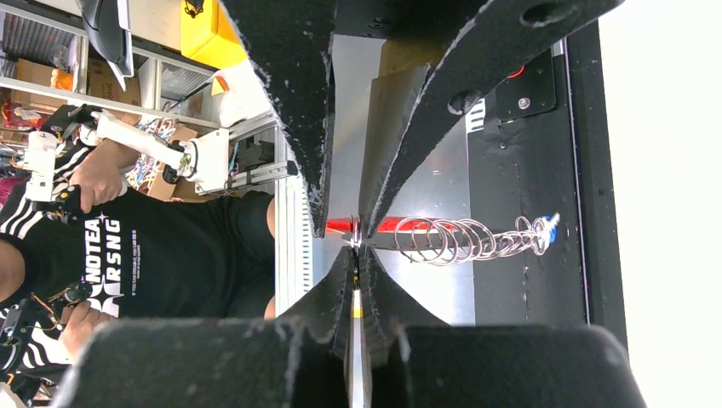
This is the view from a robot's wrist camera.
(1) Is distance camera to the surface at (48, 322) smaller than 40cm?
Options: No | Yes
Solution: No
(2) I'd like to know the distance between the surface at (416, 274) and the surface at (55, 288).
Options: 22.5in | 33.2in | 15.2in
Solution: 33.2in
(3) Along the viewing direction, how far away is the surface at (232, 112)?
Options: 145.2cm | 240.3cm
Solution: 240.3cm
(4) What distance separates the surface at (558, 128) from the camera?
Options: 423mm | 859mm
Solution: 423mm
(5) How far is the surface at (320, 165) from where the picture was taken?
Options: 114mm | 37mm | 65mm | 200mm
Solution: 114mm
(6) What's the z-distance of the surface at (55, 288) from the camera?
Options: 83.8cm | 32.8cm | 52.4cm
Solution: 83.8cm
